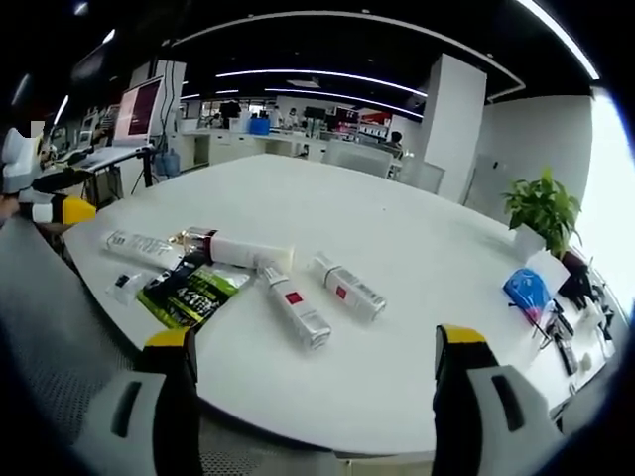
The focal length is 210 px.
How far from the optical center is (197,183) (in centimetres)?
56.8

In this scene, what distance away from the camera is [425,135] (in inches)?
86.81

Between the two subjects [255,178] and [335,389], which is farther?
[255,178]

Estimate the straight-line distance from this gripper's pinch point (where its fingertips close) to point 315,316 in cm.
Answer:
7.1

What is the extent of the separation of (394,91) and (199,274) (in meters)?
5.540

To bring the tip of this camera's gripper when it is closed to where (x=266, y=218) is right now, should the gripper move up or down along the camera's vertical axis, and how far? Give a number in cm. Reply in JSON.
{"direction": "up", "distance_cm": 9.5}

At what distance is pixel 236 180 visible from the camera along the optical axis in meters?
0.633

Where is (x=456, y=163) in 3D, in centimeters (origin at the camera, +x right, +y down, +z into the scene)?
(180.0, -95.1, 209.3)

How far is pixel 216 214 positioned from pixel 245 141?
252.2 cm

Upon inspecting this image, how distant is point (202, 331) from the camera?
181 mm

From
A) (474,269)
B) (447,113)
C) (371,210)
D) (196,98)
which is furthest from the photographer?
(196,98)

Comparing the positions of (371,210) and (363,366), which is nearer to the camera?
(363,366)

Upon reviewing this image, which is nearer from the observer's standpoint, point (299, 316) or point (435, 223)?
point (299, 316)

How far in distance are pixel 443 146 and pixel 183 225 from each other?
2.742m

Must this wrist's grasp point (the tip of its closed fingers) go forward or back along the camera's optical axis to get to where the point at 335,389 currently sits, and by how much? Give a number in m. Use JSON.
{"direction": "forward", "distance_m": 0.027}

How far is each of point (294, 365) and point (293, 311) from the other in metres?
0.055

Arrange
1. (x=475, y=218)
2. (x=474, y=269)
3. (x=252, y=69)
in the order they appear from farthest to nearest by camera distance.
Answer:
1. (x=252, y=69)
2. (x=475, y=218)
3. (x=474, y=269)

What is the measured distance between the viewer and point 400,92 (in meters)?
3.843

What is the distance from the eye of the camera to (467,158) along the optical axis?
2.002m

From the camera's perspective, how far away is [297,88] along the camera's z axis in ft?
15.092

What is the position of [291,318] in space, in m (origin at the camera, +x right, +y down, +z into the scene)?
(-0.024, 0.081, 0.198)

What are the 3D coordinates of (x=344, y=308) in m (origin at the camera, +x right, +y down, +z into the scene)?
(0.037, 0.089, 0.249)

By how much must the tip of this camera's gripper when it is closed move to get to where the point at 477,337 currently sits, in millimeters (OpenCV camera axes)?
(70, -5, -55)

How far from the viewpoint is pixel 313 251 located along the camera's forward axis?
0.350 m

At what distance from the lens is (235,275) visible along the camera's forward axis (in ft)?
0.861

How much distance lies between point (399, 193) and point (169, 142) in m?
3.910

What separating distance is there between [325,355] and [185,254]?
245 millimetres
